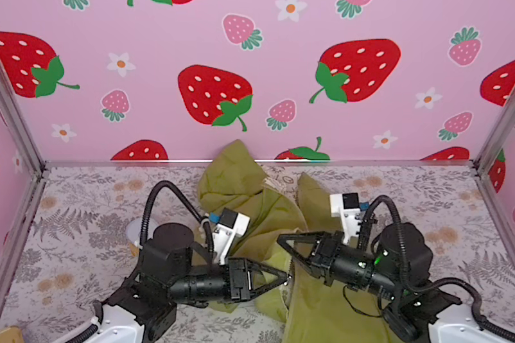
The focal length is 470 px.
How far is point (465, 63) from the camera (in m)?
1.058
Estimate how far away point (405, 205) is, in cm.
116.0
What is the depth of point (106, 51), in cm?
103.3
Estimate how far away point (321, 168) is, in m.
1.240
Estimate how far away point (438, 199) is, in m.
1.169
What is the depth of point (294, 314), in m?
0.908
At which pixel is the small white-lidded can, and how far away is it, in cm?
(133, 234), 102.5 cm
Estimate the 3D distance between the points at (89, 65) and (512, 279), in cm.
105.0
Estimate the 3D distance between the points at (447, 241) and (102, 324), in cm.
83.6
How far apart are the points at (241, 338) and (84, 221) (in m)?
0.479
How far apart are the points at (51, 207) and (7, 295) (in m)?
0.243
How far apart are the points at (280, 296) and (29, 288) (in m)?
0.541
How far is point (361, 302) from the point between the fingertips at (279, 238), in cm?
16.2
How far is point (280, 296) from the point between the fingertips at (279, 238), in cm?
17.6
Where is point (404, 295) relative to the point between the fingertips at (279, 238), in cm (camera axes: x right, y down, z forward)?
16.1, 7.1, -12.3
